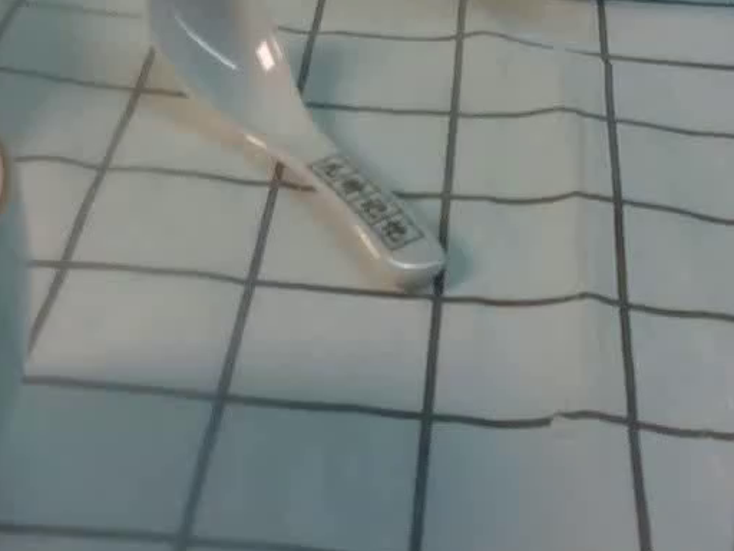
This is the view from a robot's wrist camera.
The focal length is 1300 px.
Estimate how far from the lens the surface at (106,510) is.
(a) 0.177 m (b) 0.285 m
b
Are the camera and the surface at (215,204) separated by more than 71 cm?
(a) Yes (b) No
b
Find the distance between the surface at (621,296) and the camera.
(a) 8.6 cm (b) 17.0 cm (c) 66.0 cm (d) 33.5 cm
d
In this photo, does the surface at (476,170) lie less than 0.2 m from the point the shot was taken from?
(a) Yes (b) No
b
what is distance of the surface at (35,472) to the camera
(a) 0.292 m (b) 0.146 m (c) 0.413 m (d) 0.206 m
a
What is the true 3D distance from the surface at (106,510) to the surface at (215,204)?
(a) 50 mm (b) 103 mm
b
